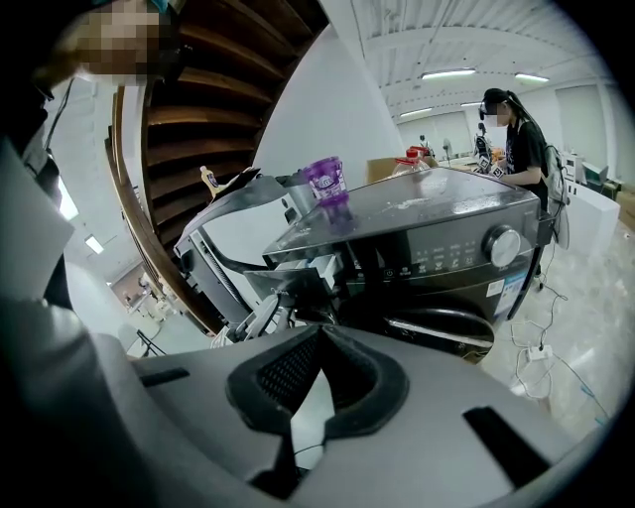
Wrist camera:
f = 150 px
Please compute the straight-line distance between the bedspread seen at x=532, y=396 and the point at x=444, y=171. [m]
bedspread not visible

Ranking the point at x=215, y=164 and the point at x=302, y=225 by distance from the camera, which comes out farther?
the point at x=215, y=164

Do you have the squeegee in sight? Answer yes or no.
no

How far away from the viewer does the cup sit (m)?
~0.562 m

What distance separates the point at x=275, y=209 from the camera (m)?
~0.625 m

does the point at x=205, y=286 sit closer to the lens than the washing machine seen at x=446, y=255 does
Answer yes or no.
no

